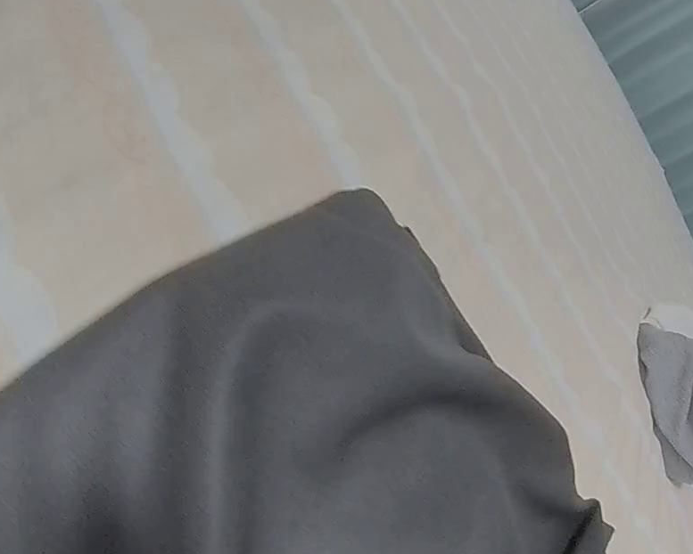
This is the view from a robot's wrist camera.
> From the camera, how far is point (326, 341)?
The depth of point (326, 341) is 15.8 cm.
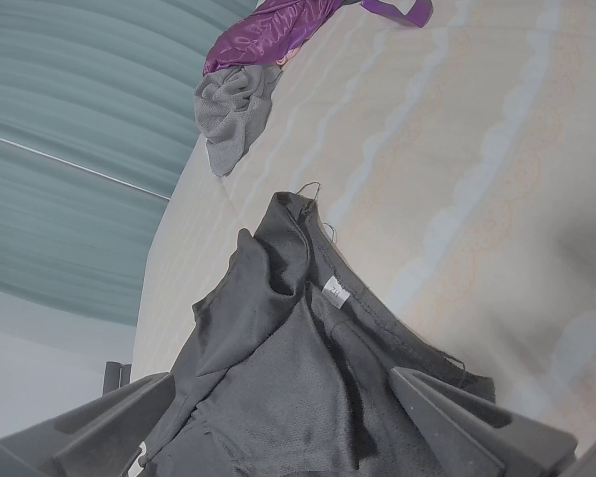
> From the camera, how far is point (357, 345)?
The depth of point (357, 345) is 11.1 cm.
